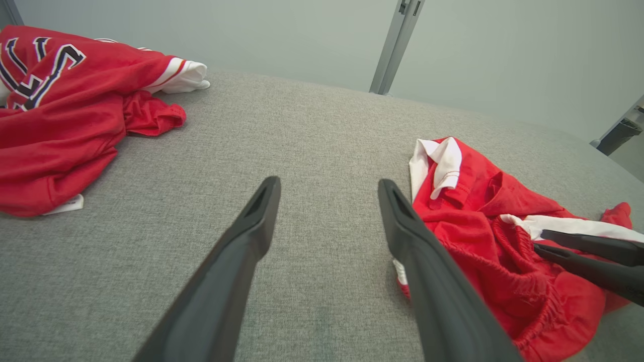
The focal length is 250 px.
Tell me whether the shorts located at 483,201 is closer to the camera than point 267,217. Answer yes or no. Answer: no
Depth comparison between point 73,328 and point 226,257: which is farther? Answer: point 73,328
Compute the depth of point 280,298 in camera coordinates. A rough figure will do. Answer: 16 cm
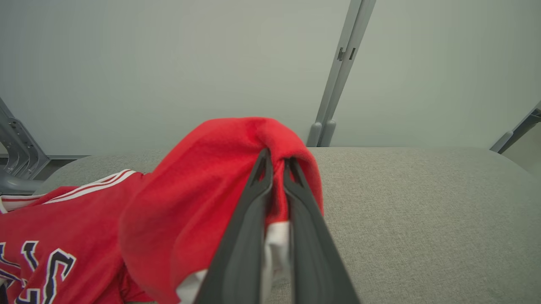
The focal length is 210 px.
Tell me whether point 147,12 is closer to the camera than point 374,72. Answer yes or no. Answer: yes
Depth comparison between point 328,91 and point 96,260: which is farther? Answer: point 328,91
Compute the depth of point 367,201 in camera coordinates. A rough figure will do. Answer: 33 cm
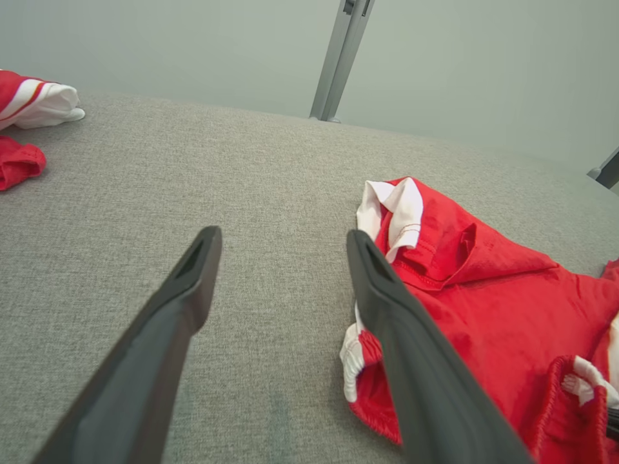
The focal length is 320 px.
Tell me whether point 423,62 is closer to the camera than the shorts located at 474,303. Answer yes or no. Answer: no
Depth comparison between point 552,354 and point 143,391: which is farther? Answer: point 552,354
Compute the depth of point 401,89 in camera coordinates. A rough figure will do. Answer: 76 cm
